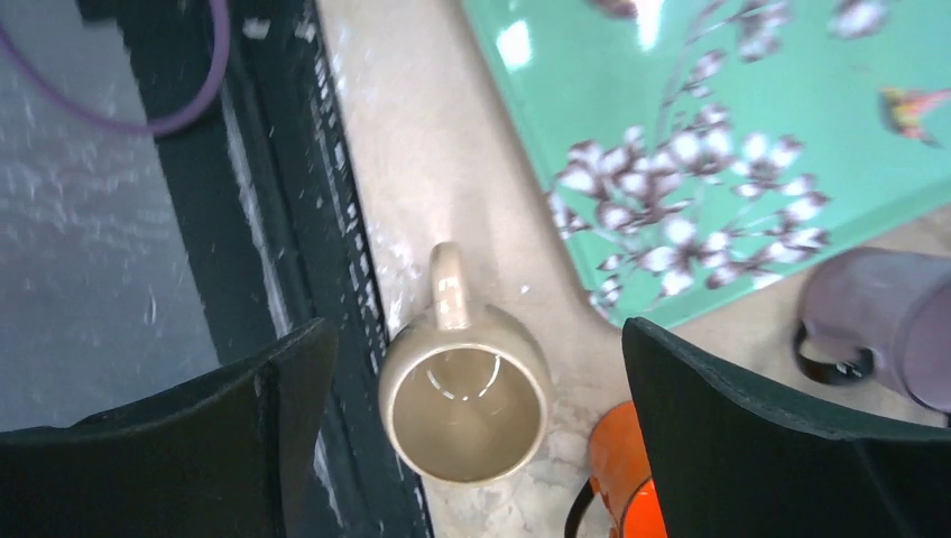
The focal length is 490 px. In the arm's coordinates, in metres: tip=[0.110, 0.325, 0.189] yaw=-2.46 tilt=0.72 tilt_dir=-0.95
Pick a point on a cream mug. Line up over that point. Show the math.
Cream mug: pixel (463, 374)
Where the gripper would land: (468, 252)
Error right in the picture ≈ -0.004 m
Error up in the picture ≈ -0.087 m
Picture right, in the arm's axes = (cos(yaw), sin(yaw)) = (cos(-2.46), sin(-2.46)) = (-0.777, -0.630)
Picture up, in the arm's axes = (-sin(yaw), cos(yaw)) = (0.630, -0.777)
Move = error right × picture right + error up × picture up = -0.004 × (-0.777, -0.630) + (-0.087) × (0.630, -0.777) = (-0.052, 0.070) m
Target = tip + move = (0.110, 0.325) + (-0.052, 0.070) = (0.058, 0.395) m
Length of the move = √((-0.052)² + 0.070²) = 0.087 m
Lined up before the move (within 0.02 m)? 0.087 ≥ 0.02, so no
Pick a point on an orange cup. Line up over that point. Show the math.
Orange cup: pixel (622, 482)
Where the gripper would land: (468, 252)
Error right in the picture ≈ 0.090 m
Error up in the picture ≈ -0.131 m
Picture right, in the arm's axes = (cos(yaw), sin(yaw)) = (cos(-2.46), sin(-2.46)) = (-0.777, -0.630)
Picture up, in the arm's axes = (-sin(yaw), cos(yaw)) = (0.630, -0.777)
Move = error right × picture right + error up × picture up = 0.090 × (-0.777, -0.630) + (-0.131) × (0.630, -0.777) = (-0.152, 0.045) m
Target = tip + move = (0.110, 0.325) + (-0.152, 0.045) = (-0.042, 0.370) m
Length of the move = √((-0.152)² + 0.045²) = 0.159 m
Lined up before the move (within 0.02 m)? 0.159 ≥ 0.02, so no
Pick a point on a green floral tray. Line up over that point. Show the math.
Green floral tray: pixel (735, 123)
Where the gripper would land: (468, 252)
Error right in the picture ≈ 0.174 m
Error up in the picture ≈ 0.084 m
Picture right, in the arm's axes = (cos(yaw), sin(yaw)) = (cos(-2.46), sin(-2.46)) = (-0.777, -0.630)
Picture up, in the arm's axes = (-sin(yaw), cos(yaw)) = (0.630, -0.777)
Move = error right × picture right + error up × picture up = 0.174 × (-0.777, -0.630) + 0.084 × (0.630, -0.777) = (-0.082, -0.175) m
Target = tip + move = (0.110, 0.325) + (-0.082, -0.175) = (0.028, 0.150) m
Length of the move = √((-0.082)² + (-0.175)²) = 0.193 m
Lined up before the move (within 0.02 m)? 0.193 ≥ 0.02, so no
